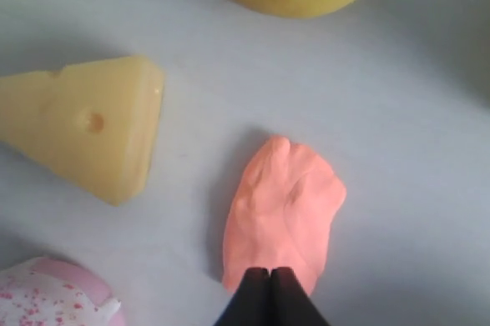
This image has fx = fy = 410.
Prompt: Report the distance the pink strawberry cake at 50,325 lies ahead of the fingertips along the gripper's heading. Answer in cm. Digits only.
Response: 2.3

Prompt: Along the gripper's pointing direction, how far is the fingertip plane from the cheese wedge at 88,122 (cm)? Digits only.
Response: 4.8

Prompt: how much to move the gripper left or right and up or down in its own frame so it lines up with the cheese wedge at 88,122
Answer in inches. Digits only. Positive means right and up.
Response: -2.6, 1.7

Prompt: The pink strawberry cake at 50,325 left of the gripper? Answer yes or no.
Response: Yes.

